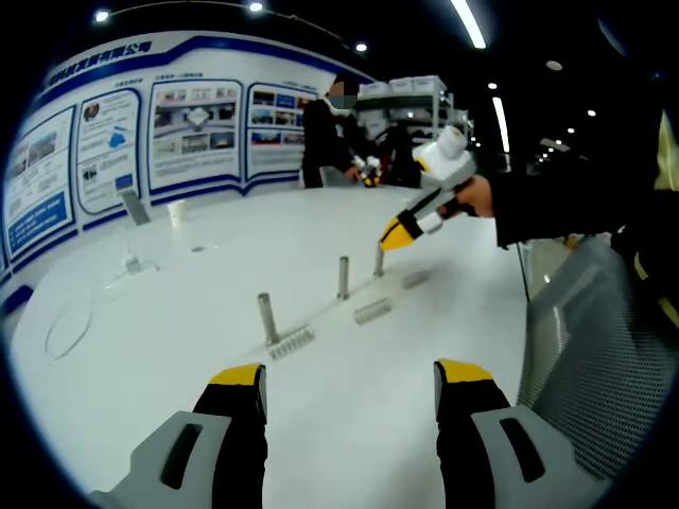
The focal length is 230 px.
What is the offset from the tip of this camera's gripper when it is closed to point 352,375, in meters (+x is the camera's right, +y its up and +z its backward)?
(0.003, -0.048, -0.073)

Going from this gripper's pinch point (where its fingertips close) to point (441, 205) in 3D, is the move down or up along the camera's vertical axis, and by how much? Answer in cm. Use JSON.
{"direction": "up", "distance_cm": 13.2}

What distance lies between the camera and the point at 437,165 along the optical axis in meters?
0.257

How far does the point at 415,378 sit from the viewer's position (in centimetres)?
18.4

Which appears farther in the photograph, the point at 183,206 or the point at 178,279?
the point at 183,206

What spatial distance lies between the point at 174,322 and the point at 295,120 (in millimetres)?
2680

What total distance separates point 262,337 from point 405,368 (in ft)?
0.506

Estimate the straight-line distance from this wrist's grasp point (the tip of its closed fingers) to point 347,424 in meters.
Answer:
0.075

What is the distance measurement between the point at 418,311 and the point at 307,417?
19.4cm

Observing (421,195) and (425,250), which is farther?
(425,250)

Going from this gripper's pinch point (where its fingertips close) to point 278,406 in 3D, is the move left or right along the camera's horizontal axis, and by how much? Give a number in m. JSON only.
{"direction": "left", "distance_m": 0.059}

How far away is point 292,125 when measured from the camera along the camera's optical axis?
7.347 feet

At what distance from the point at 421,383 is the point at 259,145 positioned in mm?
2508

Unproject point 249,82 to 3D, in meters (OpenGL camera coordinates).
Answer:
(-0.977, 1.830, -1.609)

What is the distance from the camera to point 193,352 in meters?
0.188

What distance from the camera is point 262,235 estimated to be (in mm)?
526

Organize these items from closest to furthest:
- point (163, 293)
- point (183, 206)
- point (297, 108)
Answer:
point (163, 293) < point (183, 206) < point (297, 108)

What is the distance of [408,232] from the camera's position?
302 millimetres

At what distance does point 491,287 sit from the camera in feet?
1.099

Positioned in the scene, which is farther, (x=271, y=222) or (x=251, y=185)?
(x=251, y=185)

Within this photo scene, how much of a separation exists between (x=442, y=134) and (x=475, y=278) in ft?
0.852

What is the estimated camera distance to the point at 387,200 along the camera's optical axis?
1036mm

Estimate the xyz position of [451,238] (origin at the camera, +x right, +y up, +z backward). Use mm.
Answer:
(294, 62, -572)

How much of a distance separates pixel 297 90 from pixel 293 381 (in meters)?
2.862

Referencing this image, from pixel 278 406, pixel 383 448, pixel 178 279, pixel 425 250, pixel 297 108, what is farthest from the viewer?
pixel 297 108

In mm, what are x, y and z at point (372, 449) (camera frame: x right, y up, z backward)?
(20, -139, -122)

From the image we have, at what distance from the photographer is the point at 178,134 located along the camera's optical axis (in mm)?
1358
